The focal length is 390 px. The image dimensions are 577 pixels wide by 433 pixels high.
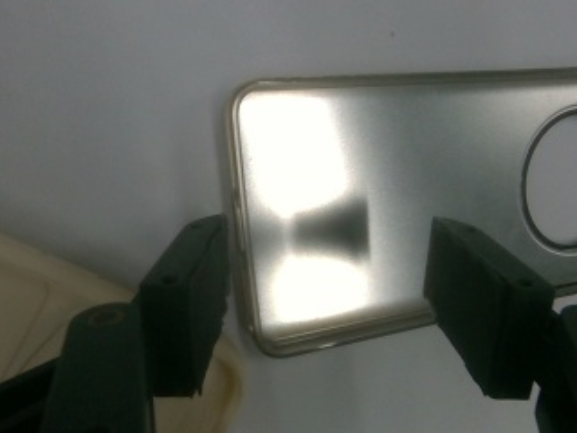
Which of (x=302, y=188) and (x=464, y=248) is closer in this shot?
(x=464, y=248)

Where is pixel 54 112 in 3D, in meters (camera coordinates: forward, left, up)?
(0.102, 0.061, 0.027)

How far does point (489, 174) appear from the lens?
0.142 meters

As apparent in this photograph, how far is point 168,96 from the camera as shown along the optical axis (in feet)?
0.357

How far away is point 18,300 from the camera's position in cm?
10.4

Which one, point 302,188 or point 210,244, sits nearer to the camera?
point 210,244

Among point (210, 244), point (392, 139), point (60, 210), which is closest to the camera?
point (210, 244)

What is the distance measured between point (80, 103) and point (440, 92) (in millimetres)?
111

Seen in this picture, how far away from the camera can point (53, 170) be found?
10.4 centimetres

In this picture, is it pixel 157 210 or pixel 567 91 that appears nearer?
pixel 157 210

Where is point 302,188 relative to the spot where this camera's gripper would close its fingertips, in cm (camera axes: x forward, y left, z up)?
(1.1, 0.6, 1.5)

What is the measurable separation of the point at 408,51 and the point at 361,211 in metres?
0.054

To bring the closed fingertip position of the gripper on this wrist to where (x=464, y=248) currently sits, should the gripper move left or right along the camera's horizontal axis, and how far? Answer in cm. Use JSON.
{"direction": "right", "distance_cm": 2.7}

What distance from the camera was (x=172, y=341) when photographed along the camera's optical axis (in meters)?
0.067

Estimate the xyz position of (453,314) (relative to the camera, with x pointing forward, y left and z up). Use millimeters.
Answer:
(85, -36, -21)

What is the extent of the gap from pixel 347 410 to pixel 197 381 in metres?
0.090

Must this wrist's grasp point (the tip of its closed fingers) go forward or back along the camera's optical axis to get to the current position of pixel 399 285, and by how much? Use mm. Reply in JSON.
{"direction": "forward", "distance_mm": 27}

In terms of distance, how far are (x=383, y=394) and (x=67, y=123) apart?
0.136 m

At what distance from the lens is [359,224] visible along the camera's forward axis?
131 millimetres

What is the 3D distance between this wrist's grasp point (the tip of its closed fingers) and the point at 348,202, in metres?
0.022

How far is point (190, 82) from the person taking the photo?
0.110m

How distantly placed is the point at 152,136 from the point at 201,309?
0.058 metres

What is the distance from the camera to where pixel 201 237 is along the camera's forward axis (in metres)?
0.083

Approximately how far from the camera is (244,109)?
115mm

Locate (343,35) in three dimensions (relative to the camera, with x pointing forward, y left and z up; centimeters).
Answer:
(12.0, -1.7, 5.6)

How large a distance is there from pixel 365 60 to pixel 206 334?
95 mm

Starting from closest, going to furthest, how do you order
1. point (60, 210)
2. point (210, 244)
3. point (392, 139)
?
point (210, 244) → point (60, 210) → point (392, 139)
